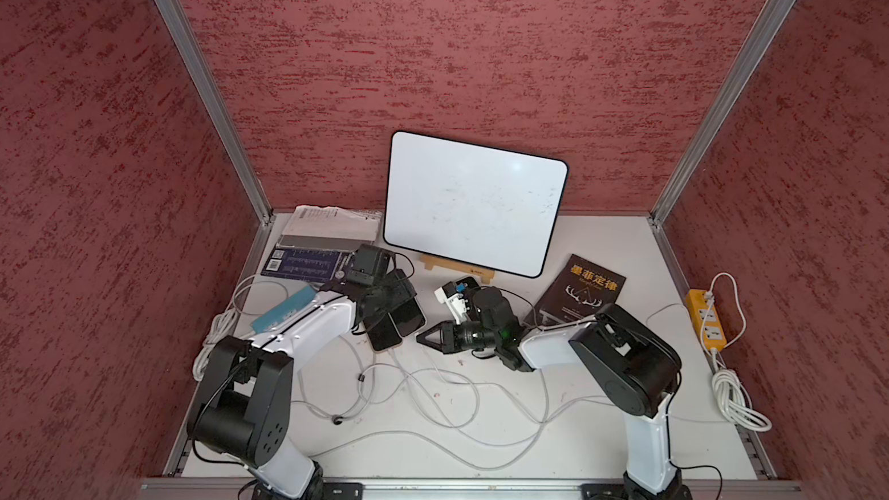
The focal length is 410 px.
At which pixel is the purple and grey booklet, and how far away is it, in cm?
(314, 239), 111.9 cm
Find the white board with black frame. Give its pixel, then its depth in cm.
(488, 207), 98.2 cm
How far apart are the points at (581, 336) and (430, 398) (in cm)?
43.6
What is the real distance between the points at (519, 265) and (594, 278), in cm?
20.3
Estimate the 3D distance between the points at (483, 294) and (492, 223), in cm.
23.4
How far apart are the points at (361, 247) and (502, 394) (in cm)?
44.6
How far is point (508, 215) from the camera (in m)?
0.965
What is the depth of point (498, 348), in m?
0.779
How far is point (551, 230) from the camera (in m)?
0.971
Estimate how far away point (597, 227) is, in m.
1.223
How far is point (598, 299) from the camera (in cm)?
101.1
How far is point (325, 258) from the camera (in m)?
1.086
